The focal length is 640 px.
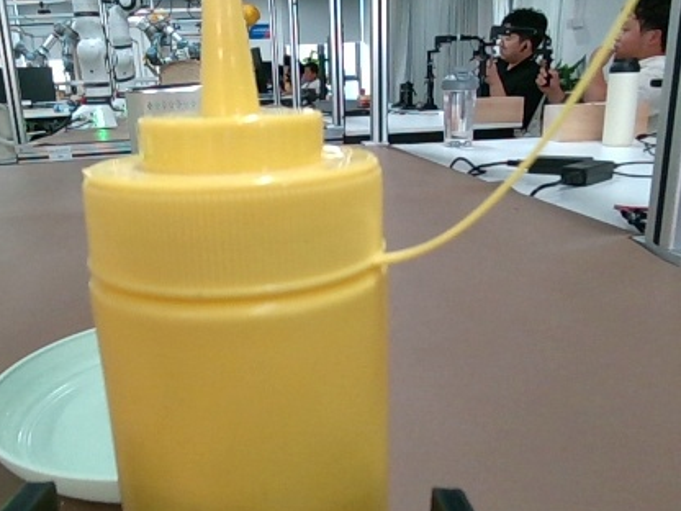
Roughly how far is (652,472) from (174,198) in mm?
282

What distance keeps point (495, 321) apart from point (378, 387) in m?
0.367

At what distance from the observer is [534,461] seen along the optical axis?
0.308 metres

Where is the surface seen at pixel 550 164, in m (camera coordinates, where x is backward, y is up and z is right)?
(-1.182, 0.164, 0.379)

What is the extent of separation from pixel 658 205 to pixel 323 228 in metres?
0.624

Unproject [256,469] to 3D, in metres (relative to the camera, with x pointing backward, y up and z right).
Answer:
(-0.119, -0.041, -0.016)

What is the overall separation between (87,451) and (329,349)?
0.790 feet

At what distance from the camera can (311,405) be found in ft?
0.390

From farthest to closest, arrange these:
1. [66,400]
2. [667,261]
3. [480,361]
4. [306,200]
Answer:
[667,261] → [480,361] → [66,400] → [306,200]

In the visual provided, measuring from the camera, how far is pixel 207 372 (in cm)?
11.1

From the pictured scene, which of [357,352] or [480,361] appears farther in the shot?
[480,361]

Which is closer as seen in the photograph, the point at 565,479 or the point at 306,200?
the point at 306,200

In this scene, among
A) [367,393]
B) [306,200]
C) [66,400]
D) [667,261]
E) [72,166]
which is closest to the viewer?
[306,200]

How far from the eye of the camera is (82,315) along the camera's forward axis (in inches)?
20.14

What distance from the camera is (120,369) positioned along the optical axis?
11.8 cm

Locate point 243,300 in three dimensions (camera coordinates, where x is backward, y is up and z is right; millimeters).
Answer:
(-108, -8, -17)

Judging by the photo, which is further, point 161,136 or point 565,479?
point 565,479

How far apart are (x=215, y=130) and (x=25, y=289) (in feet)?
1.814

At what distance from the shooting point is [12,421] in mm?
317

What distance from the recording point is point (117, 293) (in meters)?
0.113

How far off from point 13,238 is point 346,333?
2.613 ft

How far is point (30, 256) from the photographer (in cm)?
69.8

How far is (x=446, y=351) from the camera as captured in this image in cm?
43.2
